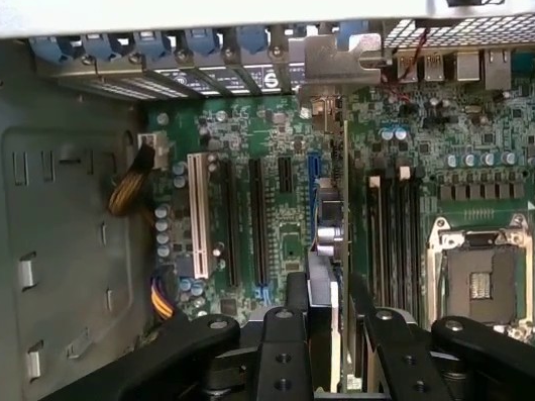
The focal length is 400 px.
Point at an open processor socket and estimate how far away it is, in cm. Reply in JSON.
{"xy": [477, 281], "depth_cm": 28.3}
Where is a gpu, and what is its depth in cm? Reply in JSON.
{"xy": [338, 219], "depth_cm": 14.5}
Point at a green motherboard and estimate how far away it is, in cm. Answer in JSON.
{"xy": [275, 128], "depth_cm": 28.0}
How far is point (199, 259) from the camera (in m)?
0.272
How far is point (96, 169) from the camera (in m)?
0.222
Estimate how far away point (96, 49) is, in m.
0.158
